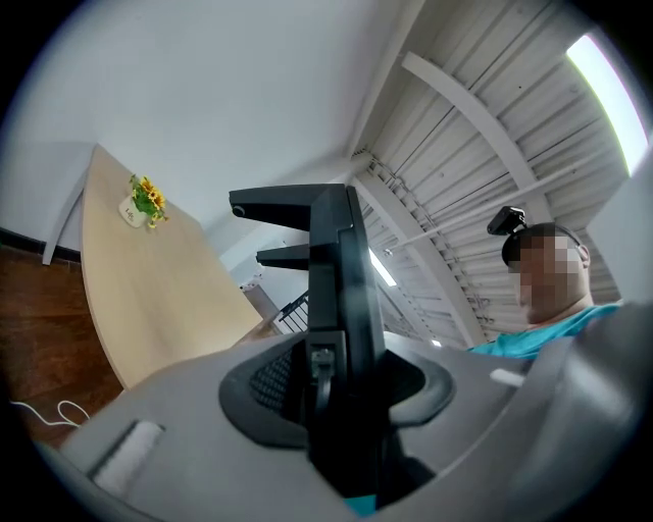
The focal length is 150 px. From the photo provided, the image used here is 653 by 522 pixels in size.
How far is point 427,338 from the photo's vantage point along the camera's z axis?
3088mm

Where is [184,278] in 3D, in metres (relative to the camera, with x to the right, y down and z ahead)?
(-0.573, 0.080, 0.488)

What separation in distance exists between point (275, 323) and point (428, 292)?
294.7cm

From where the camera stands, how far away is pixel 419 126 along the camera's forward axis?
3.337 ft

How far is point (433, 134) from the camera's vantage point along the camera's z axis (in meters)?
0.977

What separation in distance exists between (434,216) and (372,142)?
1121mm

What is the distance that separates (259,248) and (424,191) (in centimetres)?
199.2

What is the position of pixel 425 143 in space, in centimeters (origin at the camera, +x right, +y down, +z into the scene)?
(92.3, -108.2, 109.0)

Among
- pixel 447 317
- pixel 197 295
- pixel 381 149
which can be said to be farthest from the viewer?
pixel 447 317

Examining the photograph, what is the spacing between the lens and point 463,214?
1236 millimetres

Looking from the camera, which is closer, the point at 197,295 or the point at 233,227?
the point at 197,295

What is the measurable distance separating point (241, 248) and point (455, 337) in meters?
4.010

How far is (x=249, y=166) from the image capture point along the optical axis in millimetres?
932

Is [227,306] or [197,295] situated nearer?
[197,295]

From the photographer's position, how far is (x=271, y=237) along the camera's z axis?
1.724 meters

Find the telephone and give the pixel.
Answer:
(342, 305)

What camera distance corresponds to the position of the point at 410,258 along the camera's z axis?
7.690 ft

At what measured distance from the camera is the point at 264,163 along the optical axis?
1.009 meters
